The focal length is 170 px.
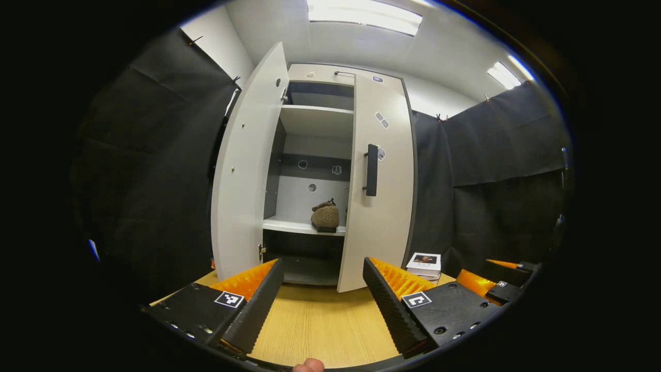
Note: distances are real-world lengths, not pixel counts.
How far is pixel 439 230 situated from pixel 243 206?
1308 mm

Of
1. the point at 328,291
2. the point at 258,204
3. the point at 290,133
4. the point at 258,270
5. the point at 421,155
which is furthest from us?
the point at 421,155

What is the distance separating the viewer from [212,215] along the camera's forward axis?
0.21m

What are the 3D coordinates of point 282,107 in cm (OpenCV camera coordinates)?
(-16.4, -31.9, 49.4)

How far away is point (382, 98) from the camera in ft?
1.53

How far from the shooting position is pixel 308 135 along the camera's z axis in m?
0.74

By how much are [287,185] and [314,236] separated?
0.940ft

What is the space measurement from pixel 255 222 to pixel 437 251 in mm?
1325

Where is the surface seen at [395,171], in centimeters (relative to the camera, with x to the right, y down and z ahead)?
(19.0, -5.5, 44.7)

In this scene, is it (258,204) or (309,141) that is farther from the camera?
(309,141)

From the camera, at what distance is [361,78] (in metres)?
0.45

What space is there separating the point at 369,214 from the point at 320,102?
0.59m

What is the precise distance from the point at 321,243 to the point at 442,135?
1267 mm

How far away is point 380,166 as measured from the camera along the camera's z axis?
43.1cm

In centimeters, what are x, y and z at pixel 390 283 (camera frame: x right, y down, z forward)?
(4.3, 7.7, 9.3)

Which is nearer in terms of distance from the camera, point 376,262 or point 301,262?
point 376,262

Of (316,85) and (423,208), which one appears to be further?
(423,208)

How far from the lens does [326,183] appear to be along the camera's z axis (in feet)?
2.45

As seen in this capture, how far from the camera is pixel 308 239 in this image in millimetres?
693

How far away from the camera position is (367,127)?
0.43 meters

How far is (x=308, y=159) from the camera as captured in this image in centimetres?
74.0

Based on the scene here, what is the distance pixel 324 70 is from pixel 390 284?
0.74m

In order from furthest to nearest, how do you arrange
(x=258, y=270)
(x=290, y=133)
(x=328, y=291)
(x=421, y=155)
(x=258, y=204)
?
1. (x=421, y=155)
2. (x=290, y=133)
3. (x=328, y=291)
4. (x=258, y=204)
5. (x=258, y=270)
